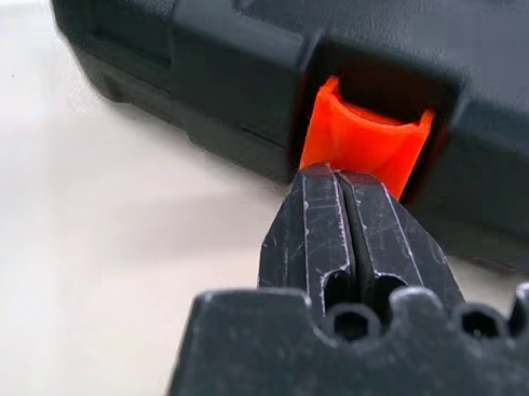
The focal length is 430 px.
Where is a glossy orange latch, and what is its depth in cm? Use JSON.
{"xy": [365, 139], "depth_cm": 9.7}
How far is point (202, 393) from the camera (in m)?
0.041
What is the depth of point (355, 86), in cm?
10.4
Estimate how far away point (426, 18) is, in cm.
11.0
